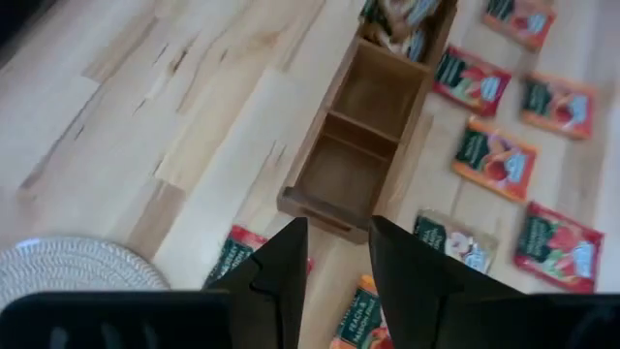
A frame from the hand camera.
The breadth of the red strawberry sachet near <558, 246> is about 0.07 m.
The round white woven disc near <50, 263> and the red strawberry sachet near <558, 246> are 0.43 m apart.
Seen from the camera, the round white woven disc lies at a depth of 0.24 m.
